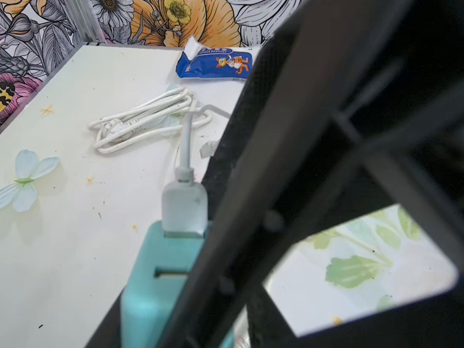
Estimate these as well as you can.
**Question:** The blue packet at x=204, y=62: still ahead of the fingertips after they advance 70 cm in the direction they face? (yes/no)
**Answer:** No

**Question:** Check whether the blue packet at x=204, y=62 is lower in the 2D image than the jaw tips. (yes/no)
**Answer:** No

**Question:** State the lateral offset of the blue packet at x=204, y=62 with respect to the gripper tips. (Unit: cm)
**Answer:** Right by 1.7 cm

